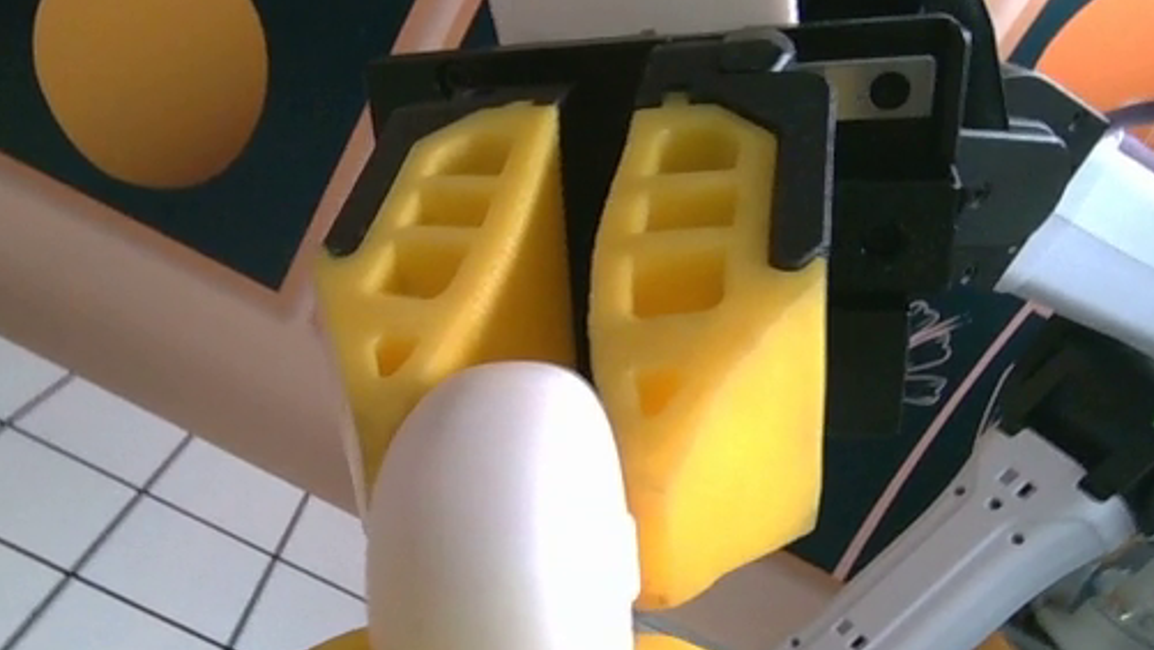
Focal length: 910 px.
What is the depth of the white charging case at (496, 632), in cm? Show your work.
Real span ≈ 2.1 cm
Opposite edges: (369, 632), (632, 632)
Span in the image = 632 - 369 = 263 px
Depth = focal length × real span / span in the image = 910 × 2.1 / 263 = 7.3 cm
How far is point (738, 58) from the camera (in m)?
0.130
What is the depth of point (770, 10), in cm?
15.0
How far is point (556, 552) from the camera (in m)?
0.068
